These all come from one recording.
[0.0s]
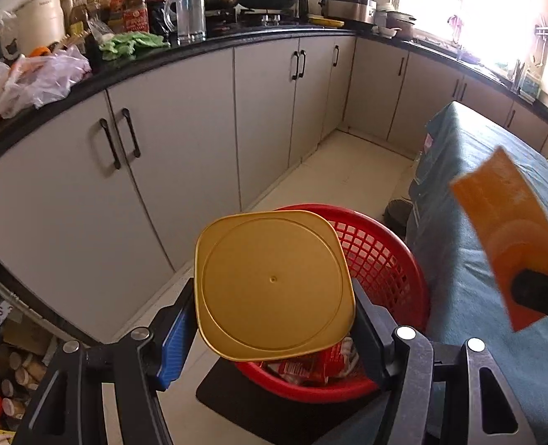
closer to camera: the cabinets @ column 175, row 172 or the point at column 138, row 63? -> The point at column 138, row 63 is closer to the camera.
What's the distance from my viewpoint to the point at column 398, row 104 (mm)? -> About 1397 millimetres from the camera.
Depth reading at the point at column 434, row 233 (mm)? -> I'd estimate 250 millimetres.
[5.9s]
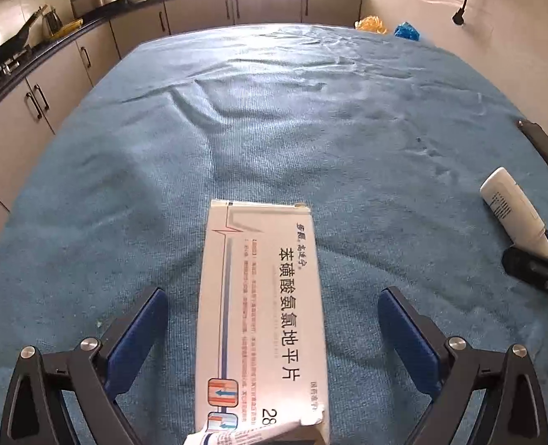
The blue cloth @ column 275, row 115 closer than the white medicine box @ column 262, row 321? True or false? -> False
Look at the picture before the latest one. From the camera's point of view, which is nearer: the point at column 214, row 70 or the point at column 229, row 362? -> The point at column 229, row 362 is closer.
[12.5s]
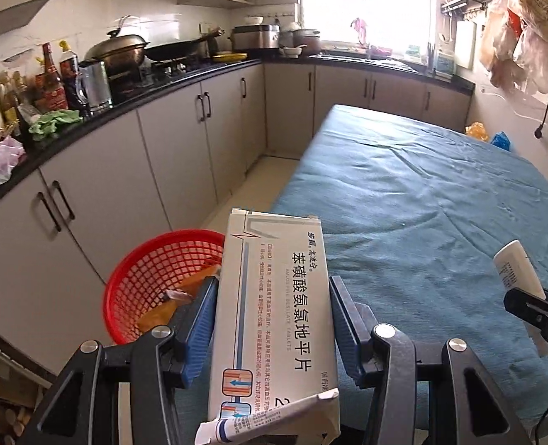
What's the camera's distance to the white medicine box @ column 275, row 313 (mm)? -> 104 millimetres, roughly.
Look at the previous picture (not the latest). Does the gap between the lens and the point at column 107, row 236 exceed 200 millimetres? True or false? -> False
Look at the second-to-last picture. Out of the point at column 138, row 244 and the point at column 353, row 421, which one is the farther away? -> The point at column 138, row 244 is farther.
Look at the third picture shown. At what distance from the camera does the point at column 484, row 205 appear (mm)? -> Somewhere near 310 millimetres.
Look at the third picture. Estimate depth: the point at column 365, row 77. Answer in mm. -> Approximately 1354 millimetres.
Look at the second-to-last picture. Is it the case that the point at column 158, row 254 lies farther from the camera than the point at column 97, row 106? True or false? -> False
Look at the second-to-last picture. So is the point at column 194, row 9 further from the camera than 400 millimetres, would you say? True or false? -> True
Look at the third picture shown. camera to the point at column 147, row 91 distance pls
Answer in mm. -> Approximately 714 millimetres.
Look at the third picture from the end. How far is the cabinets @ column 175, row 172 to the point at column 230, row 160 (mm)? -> Roughly 251 millimetres.
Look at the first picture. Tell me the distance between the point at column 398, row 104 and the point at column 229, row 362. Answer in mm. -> About 1693 millimetres apart.
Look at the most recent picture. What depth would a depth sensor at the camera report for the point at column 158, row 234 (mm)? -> Close to 972 millimetres.
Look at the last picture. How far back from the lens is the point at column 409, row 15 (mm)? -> The depth is 1299 millimetres.
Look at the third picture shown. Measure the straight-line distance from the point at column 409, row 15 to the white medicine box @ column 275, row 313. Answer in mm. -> Somewhere around 2318 millimetres.
